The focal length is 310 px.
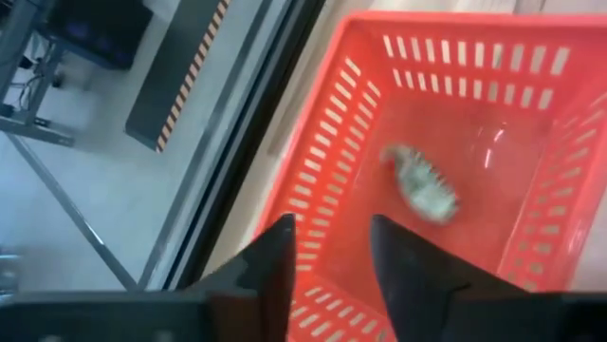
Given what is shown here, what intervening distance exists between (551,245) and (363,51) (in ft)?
0.378

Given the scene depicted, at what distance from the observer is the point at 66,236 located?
204.2cm

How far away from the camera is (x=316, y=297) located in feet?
0.549

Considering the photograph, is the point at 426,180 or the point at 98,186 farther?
the point at 98,186

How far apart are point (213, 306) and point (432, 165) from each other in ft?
0.497

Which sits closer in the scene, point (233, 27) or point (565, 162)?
point (565, 162)

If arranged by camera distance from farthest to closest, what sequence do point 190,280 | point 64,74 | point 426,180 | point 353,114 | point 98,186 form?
point 64,74
point 98,186
point 190,280
point 353,114
point 426,180

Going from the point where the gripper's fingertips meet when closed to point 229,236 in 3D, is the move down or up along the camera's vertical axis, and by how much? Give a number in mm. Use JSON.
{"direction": "down", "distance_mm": 27}

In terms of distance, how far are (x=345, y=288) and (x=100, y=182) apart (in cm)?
224.7

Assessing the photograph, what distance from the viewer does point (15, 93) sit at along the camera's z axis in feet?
7.285

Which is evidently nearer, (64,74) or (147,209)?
(147,209)

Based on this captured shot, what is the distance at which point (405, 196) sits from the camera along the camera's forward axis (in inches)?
6.13

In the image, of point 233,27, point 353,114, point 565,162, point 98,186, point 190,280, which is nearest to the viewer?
point 565,162

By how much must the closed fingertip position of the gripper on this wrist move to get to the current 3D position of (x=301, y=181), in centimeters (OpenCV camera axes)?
(-1.3, -1.5, 4.7)

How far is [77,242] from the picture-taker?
1.956 metres

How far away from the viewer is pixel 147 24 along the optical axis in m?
2.088

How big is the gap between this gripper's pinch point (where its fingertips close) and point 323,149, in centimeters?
6.1

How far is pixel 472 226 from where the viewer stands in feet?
0.490

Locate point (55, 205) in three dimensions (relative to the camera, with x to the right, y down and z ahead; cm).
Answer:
(-182.4, 23.1, 220.9)

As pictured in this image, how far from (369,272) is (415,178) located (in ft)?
0.196

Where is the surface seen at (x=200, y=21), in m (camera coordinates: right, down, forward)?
(-0.612, -0.881, 1.765)

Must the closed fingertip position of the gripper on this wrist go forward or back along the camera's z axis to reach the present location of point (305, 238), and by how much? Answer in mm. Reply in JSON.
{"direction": "forward", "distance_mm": 61}

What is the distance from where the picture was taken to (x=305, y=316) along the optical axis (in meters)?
0.148

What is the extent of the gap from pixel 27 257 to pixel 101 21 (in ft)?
5.900

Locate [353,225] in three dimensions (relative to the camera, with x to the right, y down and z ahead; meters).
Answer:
(0.027, 0.030, 0.179)

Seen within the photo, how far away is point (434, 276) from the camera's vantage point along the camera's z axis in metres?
0.064

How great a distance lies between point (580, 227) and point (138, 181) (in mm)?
1967
